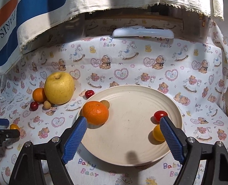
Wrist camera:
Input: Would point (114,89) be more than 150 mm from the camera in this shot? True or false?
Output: True.
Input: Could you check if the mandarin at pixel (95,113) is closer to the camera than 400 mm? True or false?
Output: True.
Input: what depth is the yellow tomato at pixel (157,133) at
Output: Around 154 mm.
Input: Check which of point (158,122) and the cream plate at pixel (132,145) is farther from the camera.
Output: Point (158,122).
